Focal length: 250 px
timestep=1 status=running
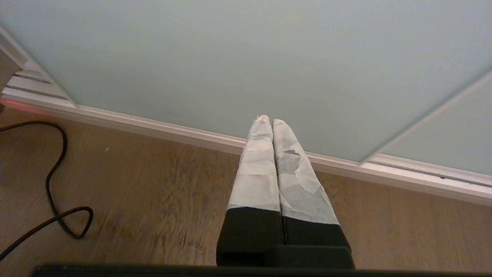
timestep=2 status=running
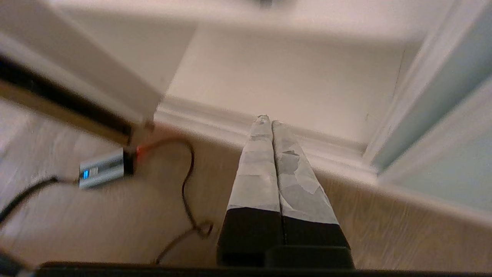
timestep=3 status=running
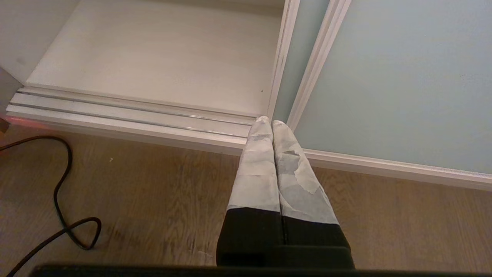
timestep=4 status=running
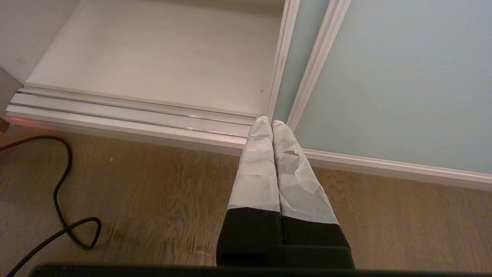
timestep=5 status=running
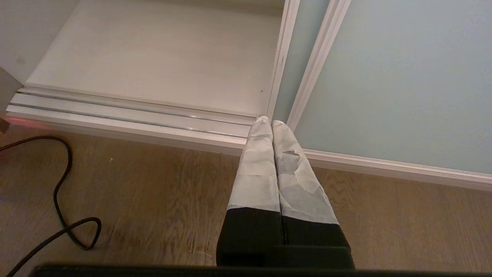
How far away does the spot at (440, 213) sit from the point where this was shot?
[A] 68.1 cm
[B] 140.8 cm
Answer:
A
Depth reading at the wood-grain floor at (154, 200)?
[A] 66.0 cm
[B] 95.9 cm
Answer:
A
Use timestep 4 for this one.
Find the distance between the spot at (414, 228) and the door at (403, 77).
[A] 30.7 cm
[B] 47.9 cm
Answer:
B
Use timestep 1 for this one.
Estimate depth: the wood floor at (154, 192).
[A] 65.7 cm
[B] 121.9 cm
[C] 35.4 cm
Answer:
A
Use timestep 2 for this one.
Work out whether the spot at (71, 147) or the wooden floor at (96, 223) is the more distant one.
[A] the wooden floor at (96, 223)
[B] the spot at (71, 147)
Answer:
B
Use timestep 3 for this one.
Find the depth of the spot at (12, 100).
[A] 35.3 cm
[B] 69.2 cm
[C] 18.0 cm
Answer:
B
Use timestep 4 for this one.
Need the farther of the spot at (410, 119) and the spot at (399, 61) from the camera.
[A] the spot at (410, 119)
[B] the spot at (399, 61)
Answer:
A
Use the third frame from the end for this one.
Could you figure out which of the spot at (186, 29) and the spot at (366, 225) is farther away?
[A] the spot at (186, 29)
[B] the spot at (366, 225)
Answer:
A
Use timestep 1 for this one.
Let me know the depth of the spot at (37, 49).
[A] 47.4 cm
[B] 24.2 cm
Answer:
A
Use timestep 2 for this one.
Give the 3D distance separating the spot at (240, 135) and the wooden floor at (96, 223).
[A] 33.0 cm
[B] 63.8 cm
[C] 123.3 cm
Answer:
B
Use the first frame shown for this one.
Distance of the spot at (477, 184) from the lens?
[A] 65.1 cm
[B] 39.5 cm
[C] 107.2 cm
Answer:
A
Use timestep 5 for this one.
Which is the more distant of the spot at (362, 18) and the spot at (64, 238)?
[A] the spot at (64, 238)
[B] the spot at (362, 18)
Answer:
A
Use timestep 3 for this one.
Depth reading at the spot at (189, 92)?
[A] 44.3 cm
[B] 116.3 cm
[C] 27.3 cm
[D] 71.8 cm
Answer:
D
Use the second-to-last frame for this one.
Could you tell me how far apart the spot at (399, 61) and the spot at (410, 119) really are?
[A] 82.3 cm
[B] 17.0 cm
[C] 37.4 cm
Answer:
B
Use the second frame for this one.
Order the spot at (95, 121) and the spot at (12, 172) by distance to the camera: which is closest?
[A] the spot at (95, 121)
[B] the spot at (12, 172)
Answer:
A
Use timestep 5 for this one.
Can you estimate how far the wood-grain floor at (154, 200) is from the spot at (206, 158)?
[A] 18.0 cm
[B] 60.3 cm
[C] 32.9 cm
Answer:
A
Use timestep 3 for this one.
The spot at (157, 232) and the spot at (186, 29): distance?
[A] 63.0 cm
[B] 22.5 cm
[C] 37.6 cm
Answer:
A
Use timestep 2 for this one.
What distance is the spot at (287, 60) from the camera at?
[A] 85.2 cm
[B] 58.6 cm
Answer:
A
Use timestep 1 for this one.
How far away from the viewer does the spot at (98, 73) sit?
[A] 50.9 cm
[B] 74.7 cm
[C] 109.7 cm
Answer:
A
